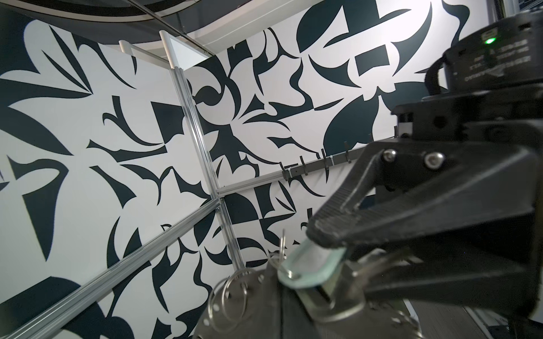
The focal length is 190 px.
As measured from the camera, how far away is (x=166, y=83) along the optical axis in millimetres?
705

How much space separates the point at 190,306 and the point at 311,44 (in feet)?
2.873

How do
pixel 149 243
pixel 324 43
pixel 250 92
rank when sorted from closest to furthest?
pixel 149 243 → pixel 324 43 → pixel 250 92

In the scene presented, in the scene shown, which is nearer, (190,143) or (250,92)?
(250,92)

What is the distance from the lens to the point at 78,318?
38.1 cm

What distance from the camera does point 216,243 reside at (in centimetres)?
77.8

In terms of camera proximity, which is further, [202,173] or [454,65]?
[202,173]

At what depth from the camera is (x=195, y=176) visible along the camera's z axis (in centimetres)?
74.6

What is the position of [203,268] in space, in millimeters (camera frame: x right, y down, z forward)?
(-238, 322, 690)

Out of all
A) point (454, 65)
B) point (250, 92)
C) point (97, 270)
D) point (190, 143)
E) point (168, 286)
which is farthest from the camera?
point (190, 143)

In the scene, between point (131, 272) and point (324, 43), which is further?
point (324, 43)

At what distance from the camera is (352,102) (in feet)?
2.056

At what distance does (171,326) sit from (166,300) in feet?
0.208

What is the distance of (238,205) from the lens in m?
0.818

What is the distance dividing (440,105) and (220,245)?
2.734 feet

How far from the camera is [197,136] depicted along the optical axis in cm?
77.9

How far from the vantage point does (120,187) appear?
1.608 feet

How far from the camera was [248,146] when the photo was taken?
0.752m

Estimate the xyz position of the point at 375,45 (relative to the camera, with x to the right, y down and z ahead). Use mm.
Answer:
(329, -368, 577)

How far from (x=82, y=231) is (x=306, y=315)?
0.528 meters

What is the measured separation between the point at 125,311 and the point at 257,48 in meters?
0.787

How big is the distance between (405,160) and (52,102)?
2.000 ft

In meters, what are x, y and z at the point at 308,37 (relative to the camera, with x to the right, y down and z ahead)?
(0.124, -0.416, 0.623)
